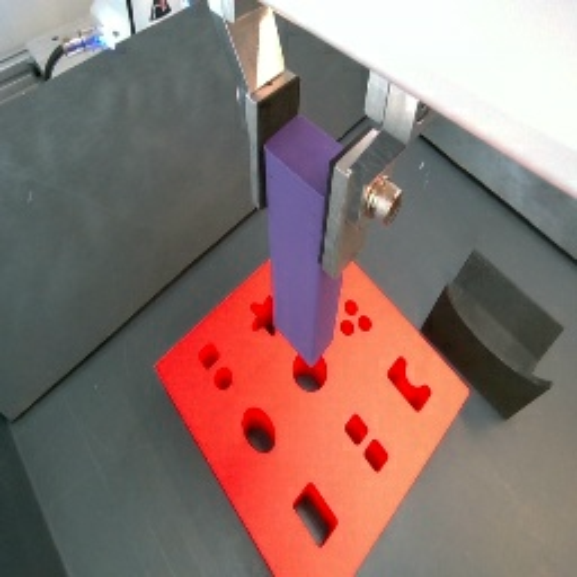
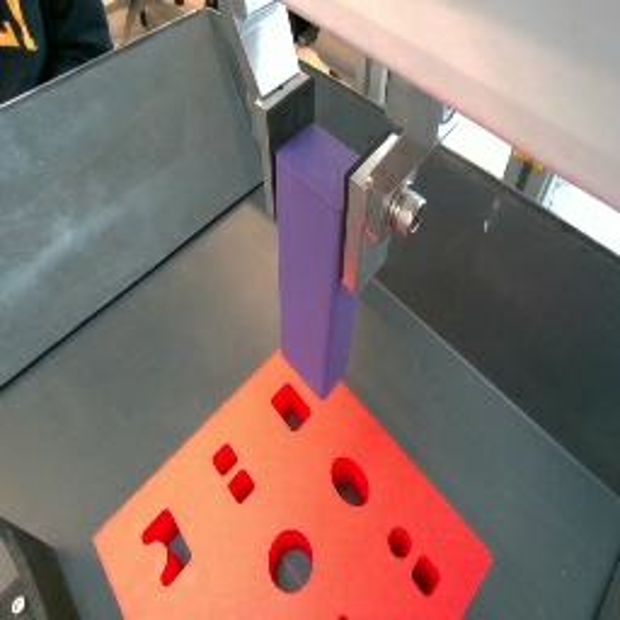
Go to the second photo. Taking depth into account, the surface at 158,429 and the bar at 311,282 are 31.4 cm apart.
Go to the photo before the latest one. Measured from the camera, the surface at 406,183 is 54.5 cm away.
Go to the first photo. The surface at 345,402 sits 34.7 cm from the camera.
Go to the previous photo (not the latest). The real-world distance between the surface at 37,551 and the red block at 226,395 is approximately 19.2 cm.
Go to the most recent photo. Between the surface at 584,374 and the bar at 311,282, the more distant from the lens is the surface at 584,374.
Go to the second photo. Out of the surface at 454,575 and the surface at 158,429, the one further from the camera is the surface at 158,429.
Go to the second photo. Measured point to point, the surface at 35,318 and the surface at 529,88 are 53.0 cm apart.
